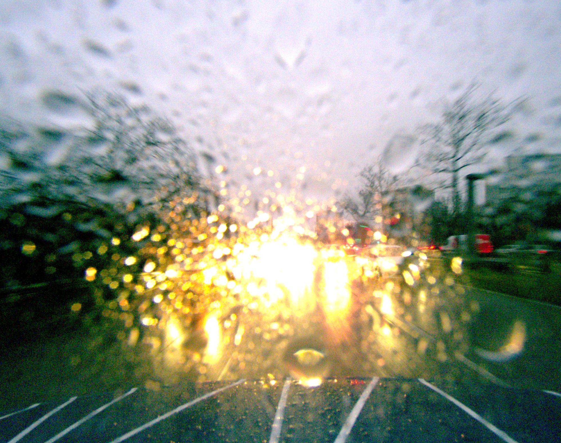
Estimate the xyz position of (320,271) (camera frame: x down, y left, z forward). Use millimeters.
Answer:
(3162, -2572, 15847)

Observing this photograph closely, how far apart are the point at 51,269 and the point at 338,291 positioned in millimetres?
8655

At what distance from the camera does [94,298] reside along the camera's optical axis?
7823 millimetres

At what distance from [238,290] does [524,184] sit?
19.3 m

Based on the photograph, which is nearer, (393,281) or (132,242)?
(393,281)

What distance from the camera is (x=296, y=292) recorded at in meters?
9.01

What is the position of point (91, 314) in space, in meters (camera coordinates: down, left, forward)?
(2.51, 5.07, 6.91)

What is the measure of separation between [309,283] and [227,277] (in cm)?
360

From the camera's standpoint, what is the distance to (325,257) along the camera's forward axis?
2759cm

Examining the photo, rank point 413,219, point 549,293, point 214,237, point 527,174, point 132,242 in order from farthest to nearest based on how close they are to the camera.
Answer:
point 214,237, point 413,219, point 132,242, point 527,174, point 549,293

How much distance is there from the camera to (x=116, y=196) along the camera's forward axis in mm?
16387

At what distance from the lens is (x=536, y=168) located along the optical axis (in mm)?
16457

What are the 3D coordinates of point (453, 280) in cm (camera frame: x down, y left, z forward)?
(234, -694, 982)

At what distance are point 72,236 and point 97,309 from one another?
1104 cm

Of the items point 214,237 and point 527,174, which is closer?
point 527,174

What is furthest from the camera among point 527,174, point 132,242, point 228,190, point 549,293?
point 228,190

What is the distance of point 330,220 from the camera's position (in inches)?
3003

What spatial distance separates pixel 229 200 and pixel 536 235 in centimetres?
4736

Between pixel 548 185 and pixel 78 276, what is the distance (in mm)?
25497

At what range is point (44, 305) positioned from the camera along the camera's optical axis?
228 inches

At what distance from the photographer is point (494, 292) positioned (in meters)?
7.45

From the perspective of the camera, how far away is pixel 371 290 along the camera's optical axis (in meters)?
11.0

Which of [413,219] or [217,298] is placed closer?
[217,298]
